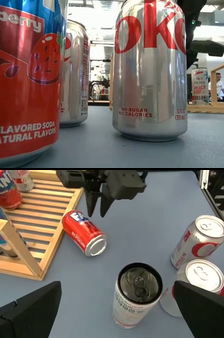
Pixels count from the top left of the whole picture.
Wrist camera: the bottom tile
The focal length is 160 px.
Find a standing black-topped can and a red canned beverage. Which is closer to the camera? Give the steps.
Standing black-topped can: pixel (137, 295), depth ≈ 19.1 cm
Red canned beverage: pixel (84, 232), depth ≈ 35.0 cm
Compare the depths: 19.1 < 35.0
Closer: standing black-topped can
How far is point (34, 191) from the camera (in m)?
0.536
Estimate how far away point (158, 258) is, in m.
0.400
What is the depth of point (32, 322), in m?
0.071
